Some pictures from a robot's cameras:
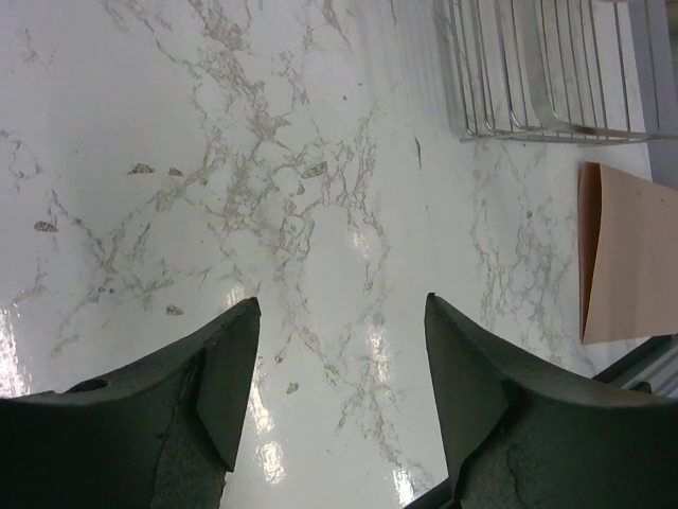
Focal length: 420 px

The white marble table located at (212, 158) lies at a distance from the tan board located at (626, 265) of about 0.564 meters.
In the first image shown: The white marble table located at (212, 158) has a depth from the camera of 0.286 meters.
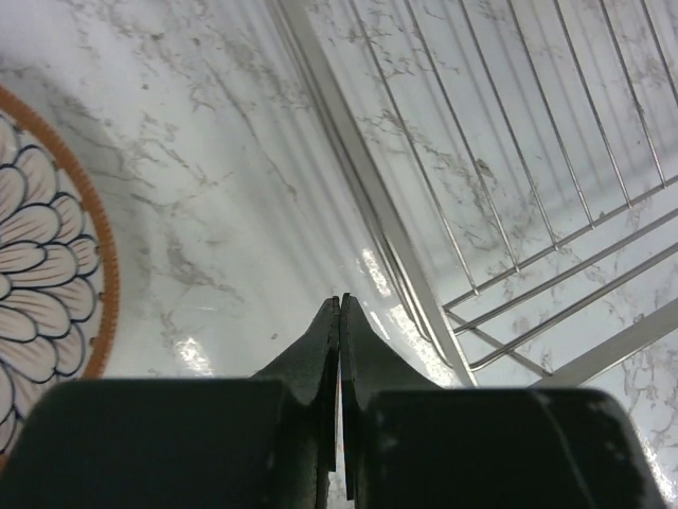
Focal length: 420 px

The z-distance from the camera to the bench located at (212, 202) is 0.227 meters.
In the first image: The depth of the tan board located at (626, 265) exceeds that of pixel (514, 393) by 0.500 meters.
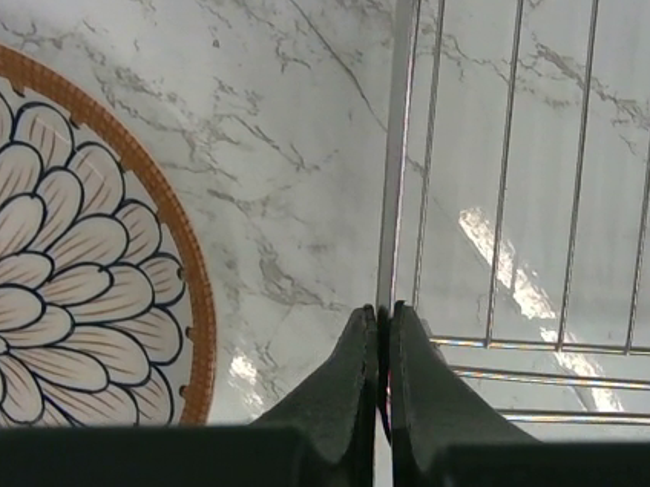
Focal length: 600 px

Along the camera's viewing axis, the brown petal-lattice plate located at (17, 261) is 0.234 meters out.
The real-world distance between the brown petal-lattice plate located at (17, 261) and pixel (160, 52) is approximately 0.094 meters.
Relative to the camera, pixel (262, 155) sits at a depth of 0.244 meters.
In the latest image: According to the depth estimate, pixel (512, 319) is 0.252 meters from the camera.
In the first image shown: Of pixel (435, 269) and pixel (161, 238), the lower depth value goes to pixel (161, 238).
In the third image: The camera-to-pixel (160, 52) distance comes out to 0.239 meters.
